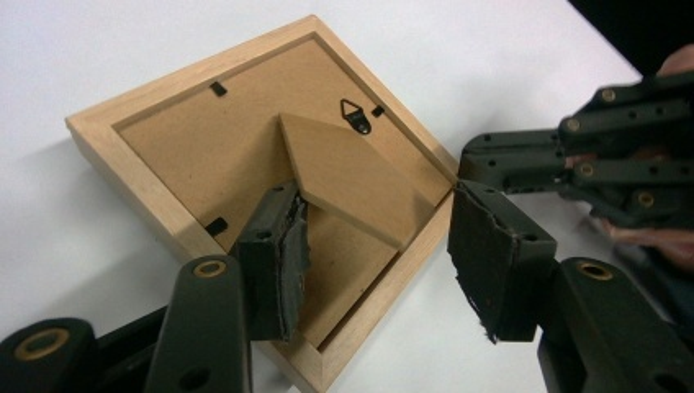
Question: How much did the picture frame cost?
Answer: The photo can't tell that.

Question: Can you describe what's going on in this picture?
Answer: A light wooden picture frame lies face down on a white surface, showing its brown backing, a stand flap and a small black hanging hook. Black gripper jaws reach in from the bottom, one of them over the frame. At the right, part of a hand can be seen behind more black mechanical parts.

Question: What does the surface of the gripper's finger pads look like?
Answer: The pads look dark, with rough, ragged edges.

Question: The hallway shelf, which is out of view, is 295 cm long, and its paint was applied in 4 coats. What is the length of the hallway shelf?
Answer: 295 cm

Question: Length of the straight line joining the point at (262,307) and the point at (447,117)? (in cm) Tell me briefly.
Answer: Somewhere around 19.8 cm.

